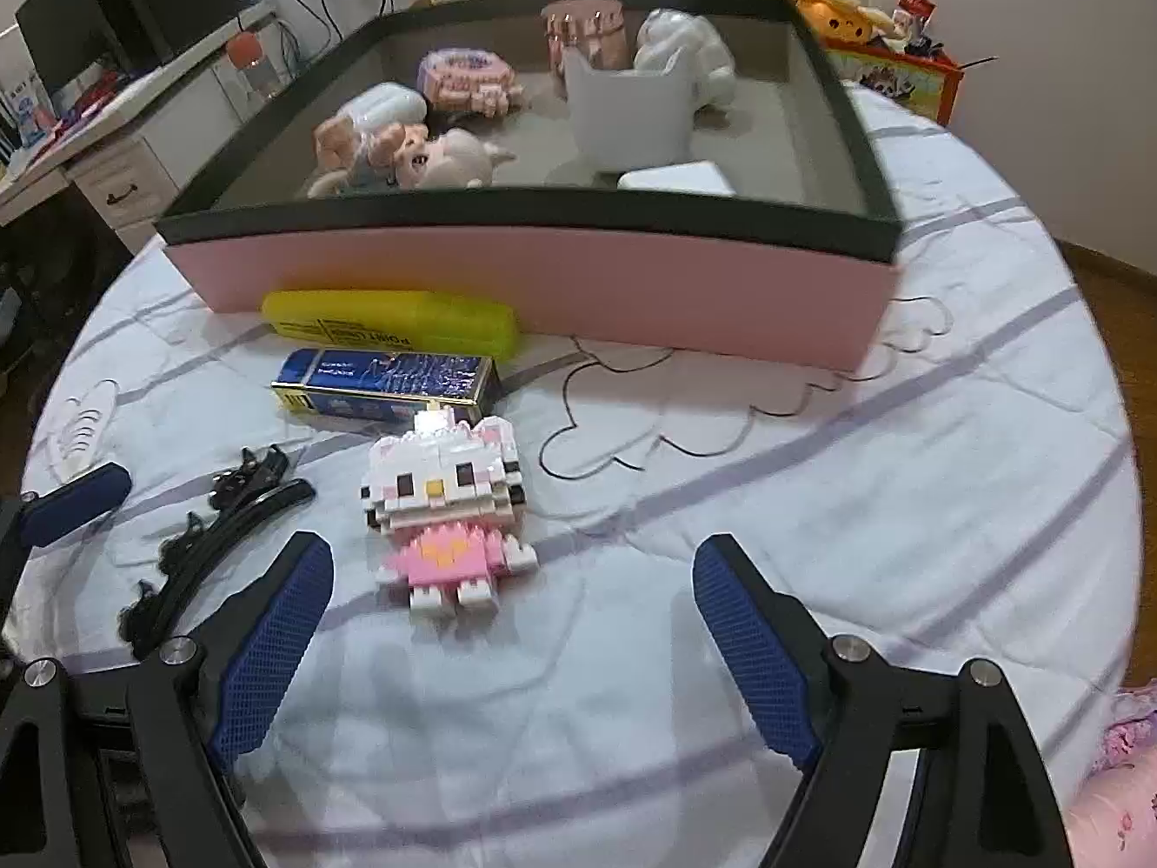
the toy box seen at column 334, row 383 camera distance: 17cm
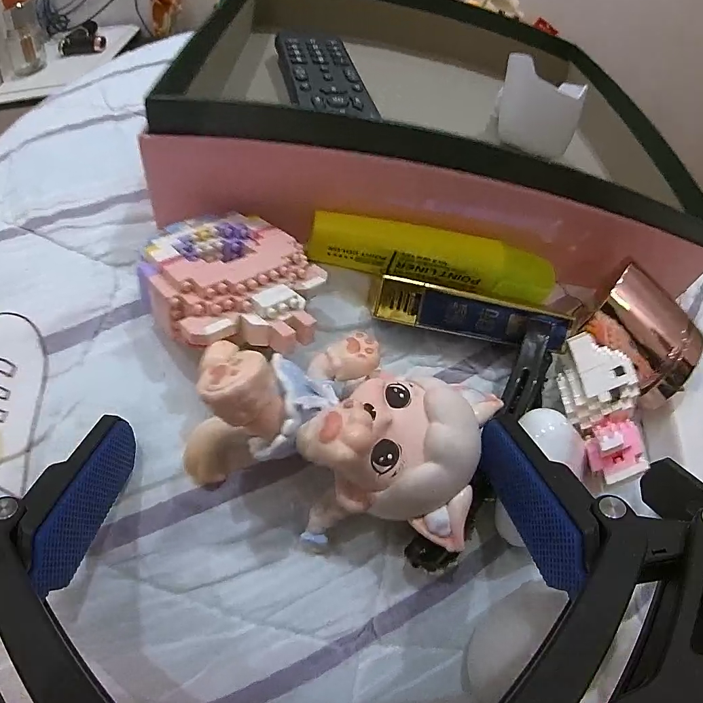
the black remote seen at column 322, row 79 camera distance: 21cm
